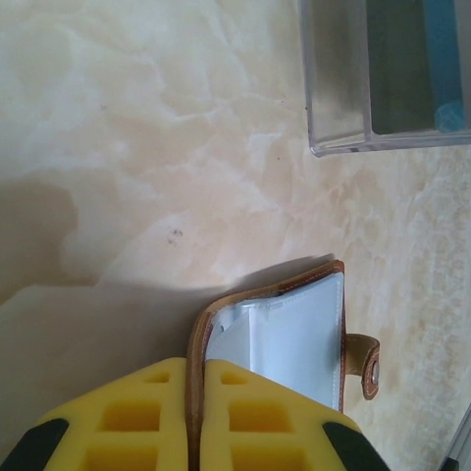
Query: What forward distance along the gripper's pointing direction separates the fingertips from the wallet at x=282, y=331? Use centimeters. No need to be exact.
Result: 5
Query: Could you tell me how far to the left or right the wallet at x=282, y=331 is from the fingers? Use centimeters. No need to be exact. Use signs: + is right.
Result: +3
